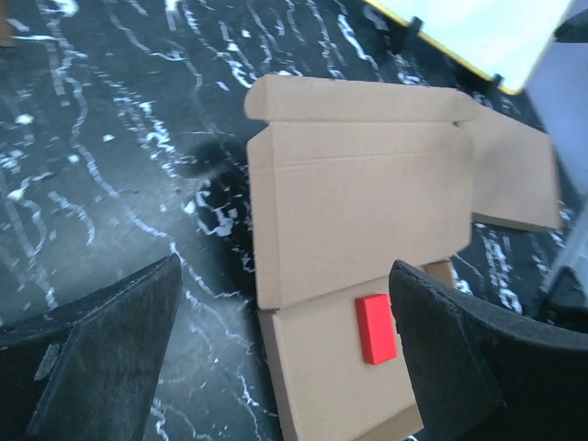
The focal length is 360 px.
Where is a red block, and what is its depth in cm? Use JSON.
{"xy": [374, 312], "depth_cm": 32.1}
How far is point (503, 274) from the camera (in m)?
0.449
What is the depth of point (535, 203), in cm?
45.3
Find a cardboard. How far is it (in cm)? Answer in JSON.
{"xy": [515, 169], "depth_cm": 44.1}
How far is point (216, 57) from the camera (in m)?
0.301
